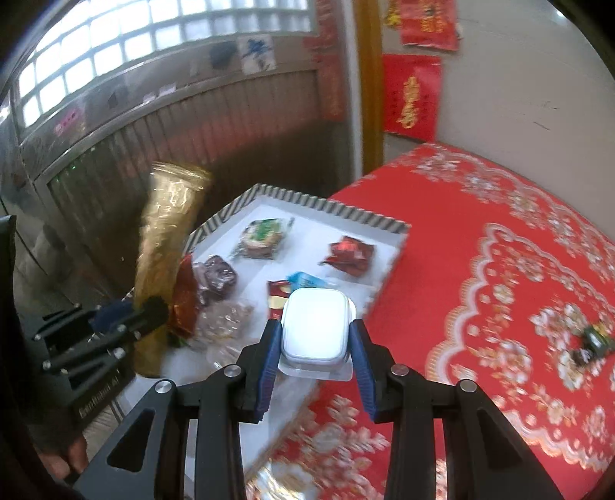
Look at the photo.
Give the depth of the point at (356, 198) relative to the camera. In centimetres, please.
34.5 centimetres

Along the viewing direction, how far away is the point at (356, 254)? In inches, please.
8.2 inches

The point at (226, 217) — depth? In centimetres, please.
30.2 centimetres

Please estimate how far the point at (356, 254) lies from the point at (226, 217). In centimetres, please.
19.0 centimetres

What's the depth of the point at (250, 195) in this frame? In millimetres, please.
322 millimetres

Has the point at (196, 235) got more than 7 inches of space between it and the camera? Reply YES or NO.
YES

